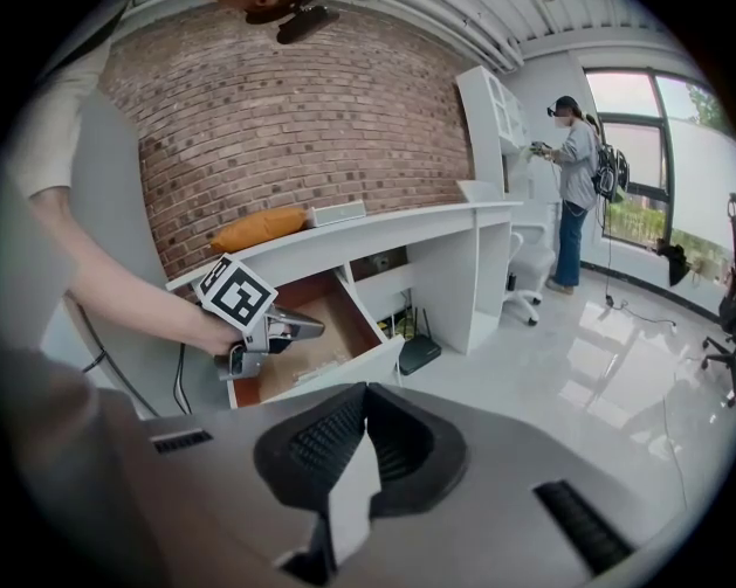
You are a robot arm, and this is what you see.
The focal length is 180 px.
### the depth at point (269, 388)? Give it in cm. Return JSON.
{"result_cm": 33.1}

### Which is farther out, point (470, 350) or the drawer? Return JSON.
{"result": "point (470, 350)"}

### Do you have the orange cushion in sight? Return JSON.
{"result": true}

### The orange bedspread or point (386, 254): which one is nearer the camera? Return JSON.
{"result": null}

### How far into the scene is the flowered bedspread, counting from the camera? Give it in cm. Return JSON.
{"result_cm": null}

